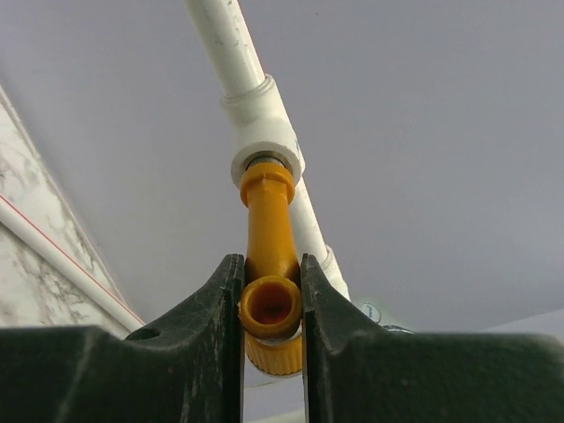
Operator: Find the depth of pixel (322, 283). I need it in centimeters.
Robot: About 10.6 cm from the camera.
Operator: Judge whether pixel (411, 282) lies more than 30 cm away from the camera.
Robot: yes
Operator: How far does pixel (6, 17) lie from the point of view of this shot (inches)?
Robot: It's about 19.9 in away.
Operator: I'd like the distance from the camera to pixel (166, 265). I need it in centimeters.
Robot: Somewhere near 64.3 cm.
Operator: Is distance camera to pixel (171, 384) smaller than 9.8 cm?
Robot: yes
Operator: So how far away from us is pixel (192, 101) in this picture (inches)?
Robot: I'd estimate 21.3 in.
